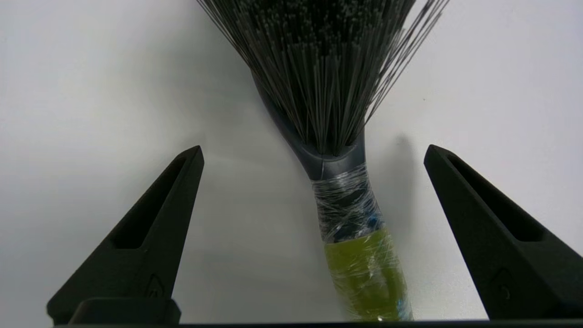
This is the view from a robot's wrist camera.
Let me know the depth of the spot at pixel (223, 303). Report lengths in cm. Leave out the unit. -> 13.6
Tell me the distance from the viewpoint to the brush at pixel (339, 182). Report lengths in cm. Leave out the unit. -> 11.3
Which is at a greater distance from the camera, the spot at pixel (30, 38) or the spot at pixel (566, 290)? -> spot at pixel (30, 38)
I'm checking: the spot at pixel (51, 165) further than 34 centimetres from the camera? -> No.
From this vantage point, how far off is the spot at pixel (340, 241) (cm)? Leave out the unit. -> 11.6
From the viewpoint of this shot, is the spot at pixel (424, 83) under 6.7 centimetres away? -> No.
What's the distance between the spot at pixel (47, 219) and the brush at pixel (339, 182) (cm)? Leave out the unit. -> 14.0
